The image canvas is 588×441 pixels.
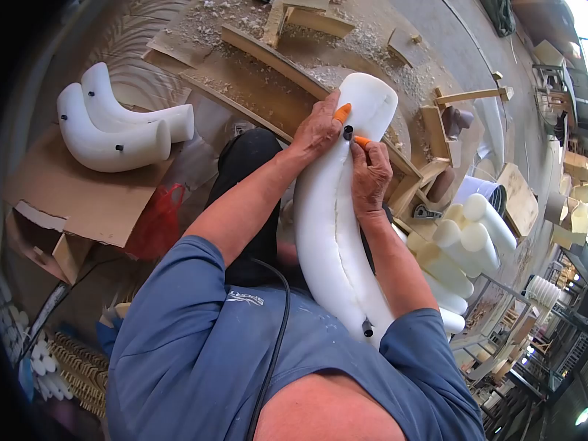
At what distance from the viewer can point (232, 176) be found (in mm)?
385

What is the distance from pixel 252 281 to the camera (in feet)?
1.264

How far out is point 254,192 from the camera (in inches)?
12.86

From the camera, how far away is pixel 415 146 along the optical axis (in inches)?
24.37

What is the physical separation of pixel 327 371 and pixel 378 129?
1.365ft

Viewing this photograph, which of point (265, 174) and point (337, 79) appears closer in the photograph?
point (265, 174)

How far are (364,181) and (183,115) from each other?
627 mm

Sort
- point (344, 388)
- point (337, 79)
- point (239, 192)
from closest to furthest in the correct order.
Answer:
point (344, 388), point (239, 192), point (337, 79)

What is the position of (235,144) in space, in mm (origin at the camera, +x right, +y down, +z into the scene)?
(-112, -140, 392)

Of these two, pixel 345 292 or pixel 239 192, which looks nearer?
pixel 239 192

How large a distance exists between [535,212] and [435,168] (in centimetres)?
199.9

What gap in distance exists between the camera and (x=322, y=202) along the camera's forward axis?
1.256 feet

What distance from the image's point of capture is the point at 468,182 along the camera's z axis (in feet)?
3.136

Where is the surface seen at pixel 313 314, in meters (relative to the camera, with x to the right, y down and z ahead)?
(0.027, 0.147, 0.332)

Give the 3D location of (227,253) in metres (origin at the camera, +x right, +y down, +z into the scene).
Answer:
(-0.101, 0.049, 0.328)

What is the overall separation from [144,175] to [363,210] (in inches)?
27.97

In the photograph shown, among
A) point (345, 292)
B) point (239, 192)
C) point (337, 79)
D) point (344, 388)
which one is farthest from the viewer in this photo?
point (337, 79)

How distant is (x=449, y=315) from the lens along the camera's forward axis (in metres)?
0.986

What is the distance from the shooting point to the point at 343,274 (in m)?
0.378

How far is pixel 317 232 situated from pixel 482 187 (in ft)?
3.637

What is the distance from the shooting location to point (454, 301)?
1052mm

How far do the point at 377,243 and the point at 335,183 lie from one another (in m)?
0.128
